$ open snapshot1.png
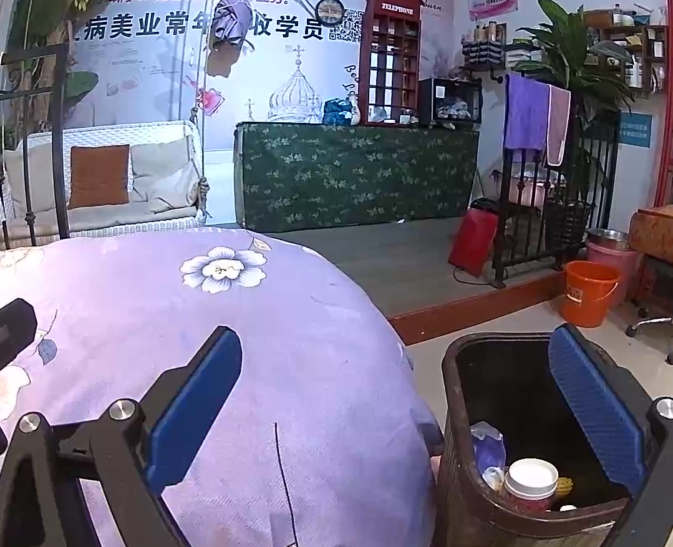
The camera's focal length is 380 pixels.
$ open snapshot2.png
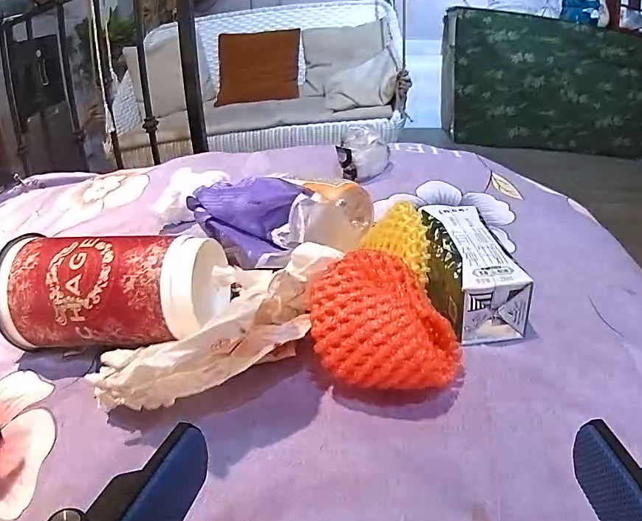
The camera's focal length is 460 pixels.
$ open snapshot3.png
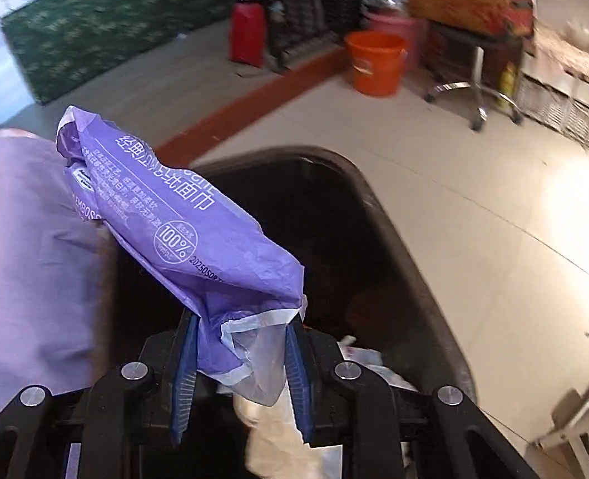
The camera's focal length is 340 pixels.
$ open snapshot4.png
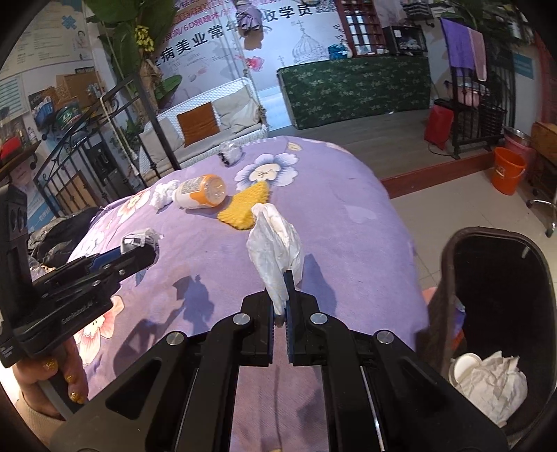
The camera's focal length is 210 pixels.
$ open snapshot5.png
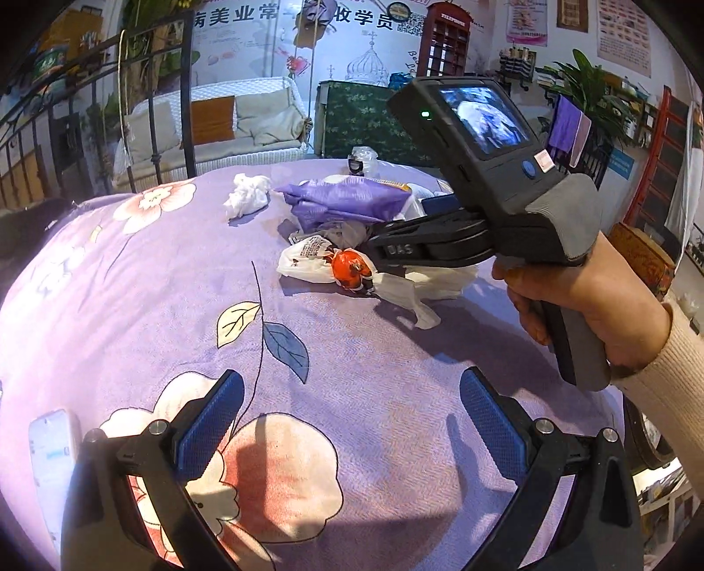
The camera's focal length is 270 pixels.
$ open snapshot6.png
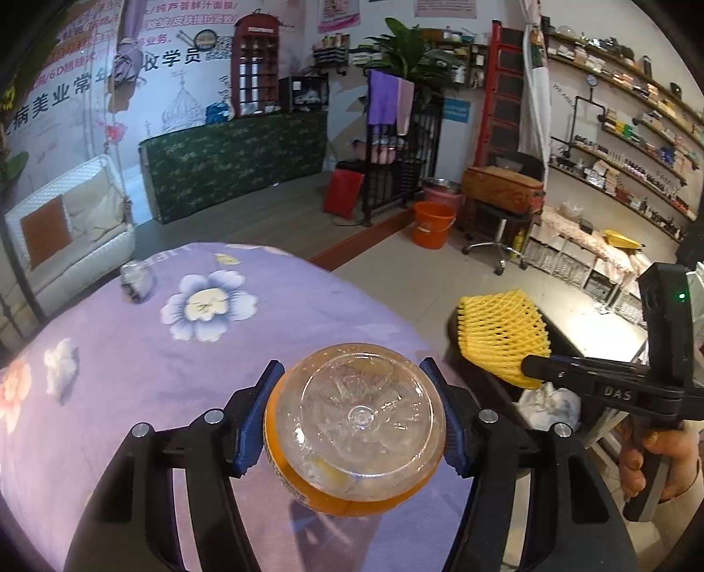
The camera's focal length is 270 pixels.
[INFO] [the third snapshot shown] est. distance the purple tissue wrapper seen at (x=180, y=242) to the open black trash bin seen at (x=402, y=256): 0.5 ft.
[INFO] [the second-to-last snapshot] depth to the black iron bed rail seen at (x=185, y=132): 2.1 ft.
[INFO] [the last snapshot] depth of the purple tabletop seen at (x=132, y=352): 0.9 ft.
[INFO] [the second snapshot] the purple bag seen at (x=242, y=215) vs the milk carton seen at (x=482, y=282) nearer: The milk carton.
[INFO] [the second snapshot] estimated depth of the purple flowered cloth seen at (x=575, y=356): 0.8 ft.
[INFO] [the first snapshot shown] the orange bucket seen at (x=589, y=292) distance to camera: 5.0 ft.
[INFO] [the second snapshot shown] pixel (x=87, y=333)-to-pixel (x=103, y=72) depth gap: 2.4 ft.
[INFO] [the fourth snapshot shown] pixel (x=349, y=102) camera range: 6.8 ft.
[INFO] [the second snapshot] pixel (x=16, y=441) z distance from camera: 0.7 ft.
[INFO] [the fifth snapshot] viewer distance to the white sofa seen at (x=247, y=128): 4.6 ft.
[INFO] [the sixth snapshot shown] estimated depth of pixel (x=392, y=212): 6.4 ft.
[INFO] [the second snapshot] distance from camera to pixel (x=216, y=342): 0.7 ft.
